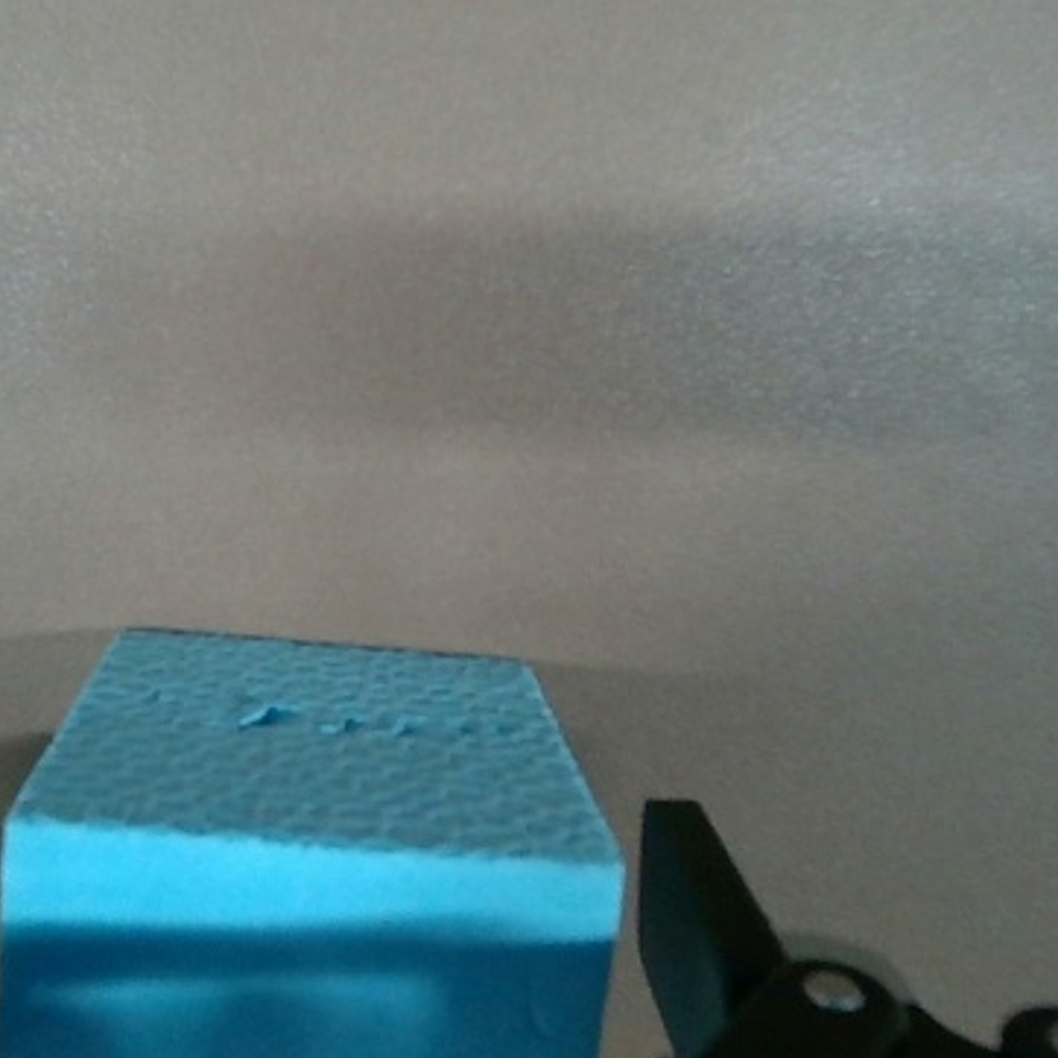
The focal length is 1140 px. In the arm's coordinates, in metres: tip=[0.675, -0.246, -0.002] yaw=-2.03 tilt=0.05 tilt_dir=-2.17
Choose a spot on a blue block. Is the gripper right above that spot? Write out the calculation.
Blue block: pixel (317, 875)
Spot straight below the gripper: (309, 842)
Offset right in the image ≈ 0.002 m
Offset up in the image ≈ 0.025 m, ignoring height (the point only appears below the landing spot because of the viewpoint)
Image right, in the arm's axes = (cos(yaw), sin(yaw)) = (cos(-2.03), sin(-2.03)) = (-0.443, -0.896)
Image up, in the arm's axes = (-sin(yaw), cos(yaw)) = (0.896, -0.443)
Move = offset right * image right + offset up * image up = 0.002 * (-0.443, -0.896) + 0.025 * (0.896, -0.443) = (0.022, -0.013) m
Goal = tip + move = (0.675, -0.246) + (0.022, -0.013) = (0.697, -0.259) m
Length of the move = sqrt(0.022^2 + (-0.013)^2) = 0.026 m
Lined up (within 0.02 m)? 0.026 >= 0.02, so no
